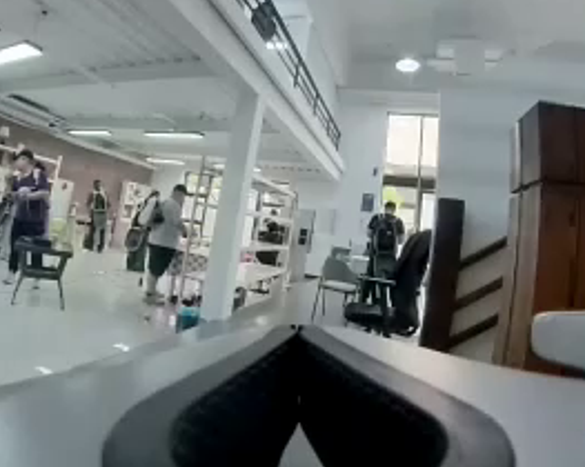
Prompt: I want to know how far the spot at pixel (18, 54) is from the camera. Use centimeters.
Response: About 225.1 cm.

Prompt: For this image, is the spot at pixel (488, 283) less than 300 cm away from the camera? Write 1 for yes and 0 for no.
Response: 1

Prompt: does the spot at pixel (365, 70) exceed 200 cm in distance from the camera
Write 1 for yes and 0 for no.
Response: 1

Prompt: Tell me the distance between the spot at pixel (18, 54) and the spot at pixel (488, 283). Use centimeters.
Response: About 394.5 cm.

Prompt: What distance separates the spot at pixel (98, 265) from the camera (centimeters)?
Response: About 442.4 cm.

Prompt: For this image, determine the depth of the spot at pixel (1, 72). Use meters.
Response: About 3.278 m.

